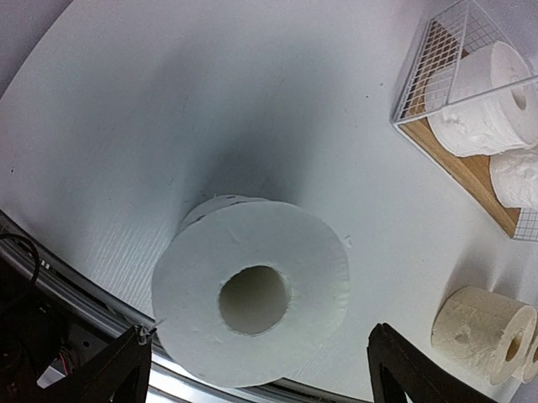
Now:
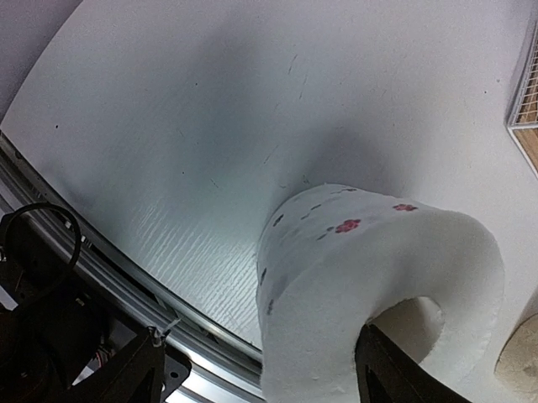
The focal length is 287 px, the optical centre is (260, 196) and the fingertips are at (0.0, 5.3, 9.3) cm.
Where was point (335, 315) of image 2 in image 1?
[196, 280]
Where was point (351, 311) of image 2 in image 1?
[207, 276]
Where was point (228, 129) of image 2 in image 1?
[140, 160]
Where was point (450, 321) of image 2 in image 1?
[295, 284]
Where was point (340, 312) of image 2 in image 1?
[198, 277]
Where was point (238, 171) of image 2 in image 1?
[150, 192]
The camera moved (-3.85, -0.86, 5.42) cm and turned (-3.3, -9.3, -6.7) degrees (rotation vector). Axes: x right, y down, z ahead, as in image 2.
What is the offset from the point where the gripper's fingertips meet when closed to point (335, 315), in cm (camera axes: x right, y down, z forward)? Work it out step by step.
Match in image 1: (196, 280)
Lens distortion: too large to triangulate
Estimated depth: about 8.7 cm
Right of the camera: about 2.5 cm
Down from the camera: about 3.9 cm
Offset = (right, down, depth) - fingertips = (2.5, 3.9, 8.7) - (0.0, 5.3, 9.3) = (2.5, -1.4, -0.6) cm
Is that point where the fingertips would close? maybe
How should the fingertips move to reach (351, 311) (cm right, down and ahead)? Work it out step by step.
Match in image 1: (207, 276)
Lens distortion: too large to triangulate
Estimated depth: about 8.7 cm
Right of the camera: about 3.0 cm
Down from the camera: about 3.8 cm
Offset = (right, down, depth) - fingertips = (3.0, 3.8, 8.7) - (0.0, 5.3, 9.3) = (3.0, -1.5, -0.6) cm
Is that point where the fingertips would close? maybe
